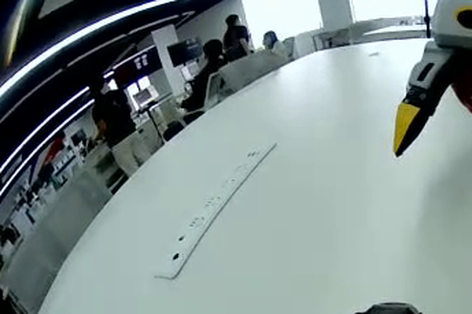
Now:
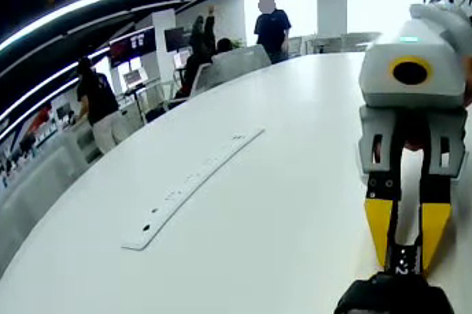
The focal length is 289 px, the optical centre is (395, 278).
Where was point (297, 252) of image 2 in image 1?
[320, 263]
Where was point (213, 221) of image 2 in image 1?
[239, 237]
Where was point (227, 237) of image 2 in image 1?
[253, 253]
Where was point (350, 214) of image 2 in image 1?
[369, 219]
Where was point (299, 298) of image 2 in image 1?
[325, 307]
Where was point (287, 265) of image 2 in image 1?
[312, 276]
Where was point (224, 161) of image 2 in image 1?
[244, 174]
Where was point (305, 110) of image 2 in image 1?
[318, 112]
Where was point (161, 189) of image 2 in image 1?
[186, 209]
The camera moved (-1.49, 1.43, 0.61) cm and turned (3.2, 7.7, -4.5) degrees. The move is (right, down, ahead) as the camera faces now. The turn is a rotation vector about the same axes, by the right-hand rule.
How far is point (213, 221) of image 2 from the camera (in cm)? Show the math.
Match in image 1: (239, 237)
Lens distortion: too large to triangulate
Depth by eye ≈ 24.5 cm
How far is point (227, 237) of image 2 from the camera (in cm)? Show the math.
Match in image 1: (253, 253)
Lens distortion: too large to triangulate
Depth by eye ≈ 23.0 cm
